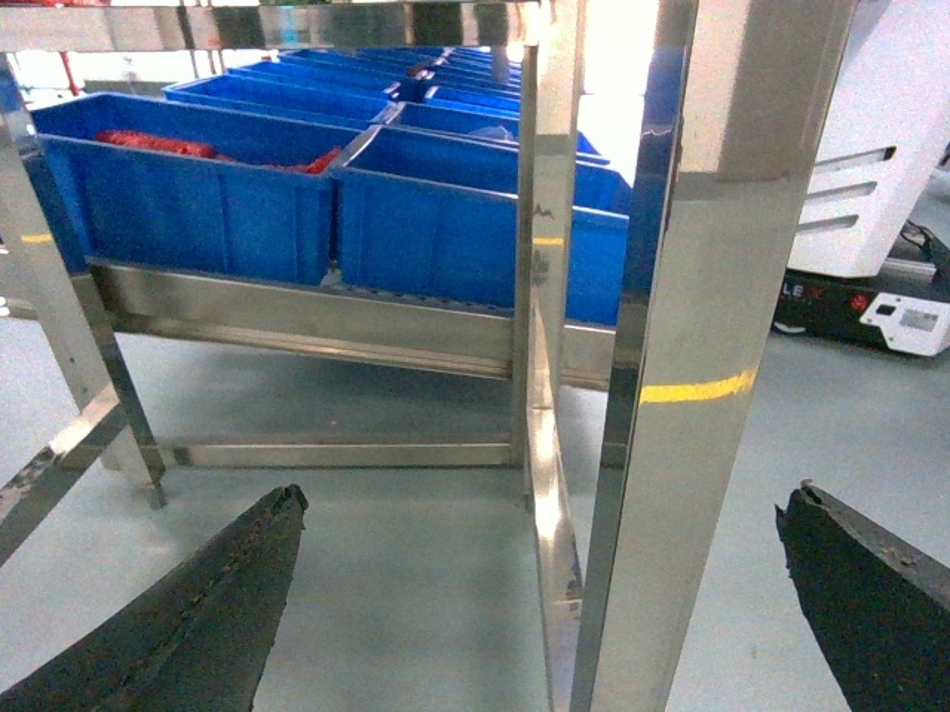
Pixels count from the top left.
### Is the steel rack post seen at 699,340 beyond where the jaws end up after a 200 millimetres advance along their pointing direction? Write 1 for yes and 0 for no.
0

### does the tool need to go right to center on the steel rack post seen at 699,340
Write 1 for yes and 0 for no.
1

